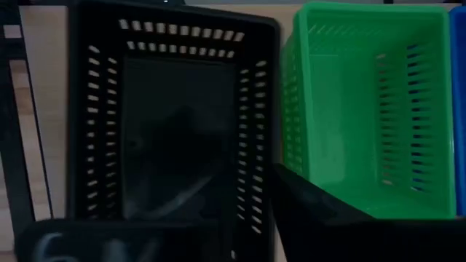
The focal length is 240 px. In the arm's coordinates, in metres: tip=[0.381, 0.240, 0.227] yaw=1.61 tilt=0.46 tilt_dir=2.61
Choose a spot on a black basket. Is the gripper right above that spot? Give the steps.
Black basket: at (175, 131)
Going straight down, the gripper lands at: (208, 155)
Error right in the image ≈ -0.036 m
Error up in the image ≈ 0.026 m
Image right, in the arm's axes = (cos(yaw), sin(yaw)) = (cos(1.61), sin(1.61)) = (-0.039, 0.999)
Image up, in the arm's axes = (-sin(yaw), cos(yaw)) = (-0.999, -0.039)
Move = error right × image right + error up × image up = -0.036 × (-0.039, 0.999) + 0.026 × (-0.999, -0.039) = (-0.025, -0.037) m
Goal = tip + move = (0.381, 0.240) + (-0.025, -0.037) = (0.356, 0.203) m
Distance to move = √((-0.025)² + (-0.037)²) = 0.045 m
Lined up (within 0.02 m)? 0.045 ≥ 0.02, so no
